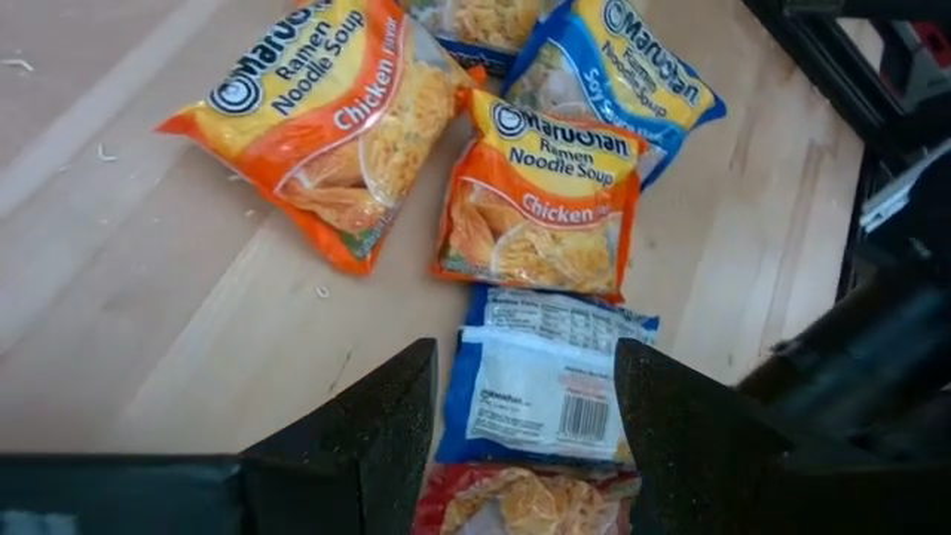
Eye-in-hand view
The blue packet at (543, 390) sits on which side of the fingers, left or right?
Right.
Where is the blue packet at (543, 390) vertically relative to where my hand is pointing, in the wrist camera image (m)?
0.108 metres down.
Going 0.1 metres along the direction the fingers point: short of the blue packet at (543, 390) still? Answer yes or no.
Yes.
